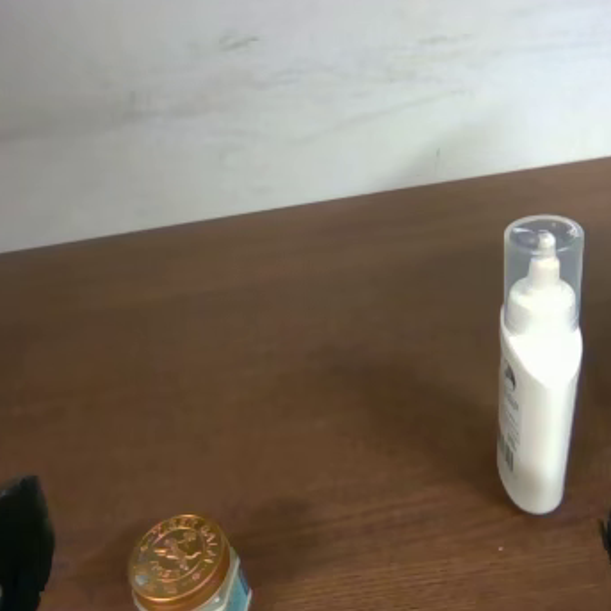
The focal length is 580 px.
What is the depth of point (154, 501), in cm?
31.4
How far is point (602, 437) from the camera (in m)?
0.310
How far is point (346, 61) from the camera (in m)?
0.556
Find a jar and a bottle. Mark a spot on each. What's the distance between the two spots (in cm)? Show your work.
Jar: at (184, 572), depth ≈ 21.8 cm
Bottle: at (540, 339), depth ≈ 22.5 cm
Difference across the image ≈ 16.3 cm
Depth difference = 22.5 − 21.8 = 0.7 cm
Total distance = √(difference across the image² + depth difference²) = √(16.3² + 0.7²) = 16.3 cm
